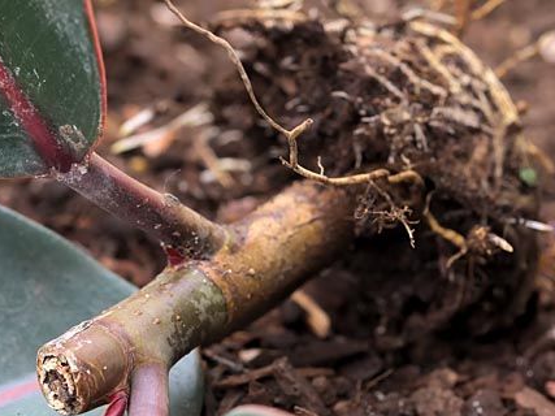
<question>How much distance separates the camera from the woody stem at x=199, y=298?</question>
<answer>34.7 cm.</answer>
